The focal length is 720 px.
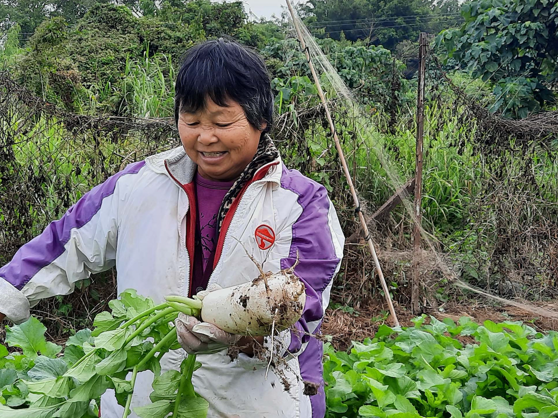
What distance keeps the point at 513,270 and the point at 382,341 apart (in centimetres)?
378

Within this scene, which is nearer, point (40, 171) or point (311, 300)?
point (311, 300)

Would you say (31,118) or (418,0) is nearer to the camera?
(31,118)

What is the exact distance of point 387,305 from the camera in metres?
5.80

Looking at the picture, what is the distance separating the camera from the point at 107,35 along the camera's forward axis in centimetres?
1260

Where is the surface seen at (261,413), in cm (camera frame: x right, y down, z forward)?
(-4, 49, 173)

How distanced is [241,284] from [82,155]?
382cm

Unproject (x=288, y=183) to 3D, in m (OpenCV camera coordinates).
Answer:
(0.02, -0.07, 1.88)

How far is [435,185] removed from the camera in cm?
708

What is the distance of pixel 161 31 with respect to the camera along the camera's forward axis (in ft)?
44.4

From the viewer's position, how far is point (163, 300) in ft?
5.94

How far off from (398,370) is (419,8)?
37040mm

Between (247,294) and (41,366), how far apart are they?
0.99 meters

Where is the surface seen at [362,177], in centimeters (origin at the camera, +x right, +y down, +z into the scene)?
(70, -26, 622)

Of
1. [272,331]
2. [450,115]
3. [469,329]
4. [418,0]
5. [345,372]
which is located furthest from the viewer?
[418,0]

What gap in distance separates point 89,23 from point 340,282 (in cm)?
939

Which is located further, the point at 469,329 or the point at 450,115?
the point at 450,115

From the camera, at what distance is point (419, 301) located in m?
5.92

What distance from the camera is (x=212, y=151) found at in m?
1.82

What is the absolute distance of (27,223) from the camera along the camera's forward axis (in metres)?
4.84

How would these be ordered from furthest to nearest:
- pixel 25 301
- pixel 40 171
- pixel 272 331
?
pixel 40 171 → pixel 25 301 → pixel 272 331

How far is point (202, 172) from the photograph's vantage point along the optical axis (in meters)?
1.88

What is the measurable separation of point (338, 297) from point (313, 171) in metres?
1.01
